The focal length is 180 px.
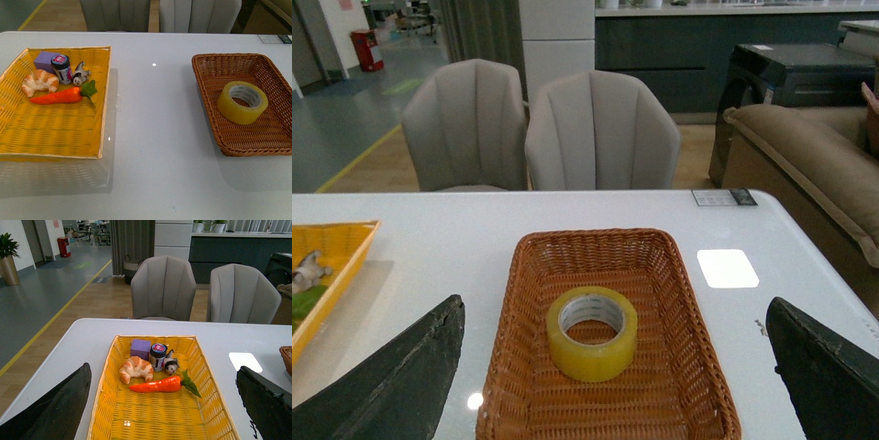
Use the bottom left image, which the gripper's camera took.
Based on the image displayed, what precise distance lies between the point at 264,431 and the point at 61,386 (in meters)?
0.09

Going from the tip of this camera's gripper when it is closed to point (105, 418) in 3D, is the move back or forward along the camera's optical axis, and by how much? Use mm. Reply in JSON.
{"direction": "forward", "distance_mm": 285}

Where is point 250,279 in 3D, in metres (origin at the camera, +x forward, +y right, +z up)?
(1.056, 0.612, 0.308)

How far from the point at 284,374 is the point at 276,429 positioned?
624 mm

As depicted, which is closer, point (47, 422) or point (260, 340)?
point (47, 422)

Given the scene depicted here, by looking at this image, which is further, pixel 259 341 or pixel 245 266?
pixel 245 266

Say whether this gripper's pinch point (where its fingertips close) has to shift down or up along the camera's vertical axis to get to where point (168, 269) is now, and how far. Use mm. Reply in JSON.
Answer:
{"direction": "up", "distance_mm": 415}

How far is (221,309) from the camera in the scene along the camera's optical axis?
1.07 metres

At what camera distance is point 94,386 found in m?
0.51

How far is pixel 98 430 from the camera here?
0.35 m

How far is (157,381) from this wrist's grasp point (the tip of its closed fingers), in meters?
0.40

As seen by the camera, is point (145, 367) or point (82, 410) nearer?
point (82, 410)

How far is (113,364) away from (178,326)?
0.39 metres

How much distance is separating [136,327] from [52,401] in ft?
2.40

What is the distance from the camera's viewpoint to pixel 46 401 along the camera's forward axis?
2.76 inches

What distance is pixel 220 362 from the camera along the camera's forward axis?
1.973 ft

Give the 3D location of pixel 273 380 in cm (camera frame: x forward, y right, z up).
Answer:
(53.9, 38.2, -14.4)

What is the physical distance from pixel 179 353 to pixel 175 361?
0.283 ft

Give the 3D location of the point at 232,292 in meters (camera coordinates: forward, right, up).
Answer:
(1.066, 0.508, 0.232)

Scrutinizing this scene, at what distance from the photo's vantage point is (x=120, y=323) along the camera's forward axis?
83.7 centimetres

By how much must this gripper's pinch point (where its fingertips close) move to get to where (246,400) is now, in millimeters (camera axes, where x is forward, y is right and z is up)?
(-12, 41, -12)

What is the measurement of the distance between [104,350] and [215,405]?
15.90 inches

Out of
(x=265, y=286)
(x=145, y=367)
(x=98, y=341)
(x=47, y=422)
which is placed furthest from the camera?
(x=265, y=286)

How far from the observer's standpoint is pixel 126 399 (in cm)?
46.5

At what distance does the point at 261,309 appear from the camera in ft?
3.52

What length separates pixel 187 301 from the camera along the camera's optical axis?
44.98 inches

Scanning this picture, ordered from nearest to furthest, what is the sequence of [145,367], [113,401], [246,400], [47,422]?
[47,422] → [246,400] → [113,401] → [145,367]
